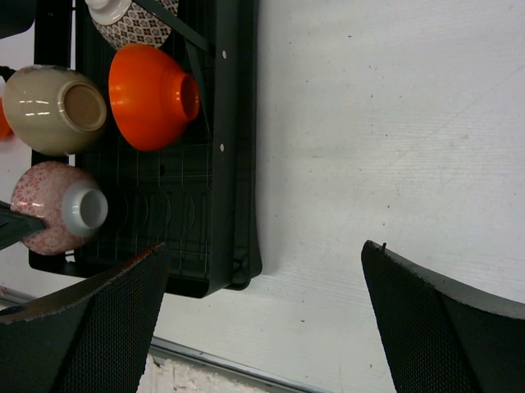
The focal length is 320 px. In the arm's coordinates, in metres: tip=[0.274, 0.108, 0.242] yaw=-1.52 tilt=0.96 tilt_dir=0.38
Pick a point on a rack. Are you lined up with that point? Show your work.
Rack: pixel (238, 123)
Spot straight below the gripper: (354, 220)
Error right in the image ~ -0.112 m
Error up in the image ~ 0.104 m
Image right, in the arm's axes = (cos(yaw), sin(yaw)) = (cos(-1.52), sin(-1.52)) = (0.051, -0.999)
Image up, in the arm's axes = (-sin(yaw), cos(yaw)) = (0.999, 0.051)
Move = error right * image right + error up * image up = -0.112 * (0.051, -0.999) + 0.104 * (0.999, 0.051) = (0.098, 0.117) m
Target = tip + move = (0.274, 0.108) + (0.098, 0.117) = (0.372, 0.225) m
Length of the move = sqrt(0.098**2 + 0.117**2) = 0.153 m
Lined up (within 0.02 m)? 0.153 >= 0.02, so no
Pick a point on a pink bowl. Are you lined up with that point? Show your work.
Pink bowl: pixel (53, 209)
Spot straight below the gripper: (354, 220)
Error right in the image ~ -0.296 m
Error up in the image ~ 0.010 m
Image right, in the arm's axes = (cos(yaw), sin(yaw)) = (cos(-1.52), sin(-1.52)) = (0.051, -0.999)
Image up, in the arm's axes = (-sin(yaw), cos(yaw)) = (0.999, 0.051)
Move = error right * image right + error up * image up = -0.296 * (0.051, -0.999) + 0.010 * (0.999, 0.051) = (-0.005, 0.296) m
Target = tip + move = (0.274, 0.108) + (-0.005, 0.296) = (0.269, 0.404) m
Length of the move = sqrt((-0.005)**2 + 0.296**2) = 0.296 m
Lined up (within 0.02 m)? 0.296 >= 0.02, so no
